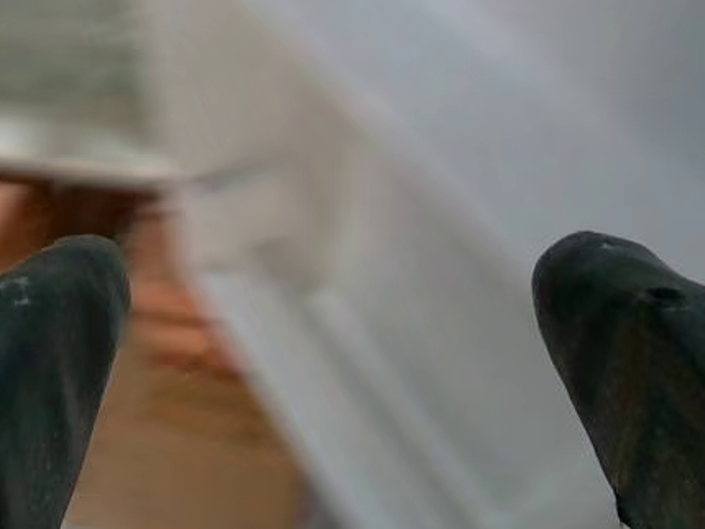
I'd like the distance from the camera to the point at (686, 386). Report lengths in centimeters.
About 7.1 cm

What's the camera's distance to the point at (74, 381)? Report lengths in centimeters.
About 7.6 cm

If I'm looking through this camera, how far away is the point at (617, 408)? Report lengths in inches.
About 3.2 in

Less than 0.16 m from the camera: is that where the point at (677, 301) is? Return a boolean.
True

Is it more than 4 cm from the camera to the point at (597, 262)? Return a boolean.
True

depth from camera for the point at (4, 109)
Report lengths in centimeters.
About 79.1 cm

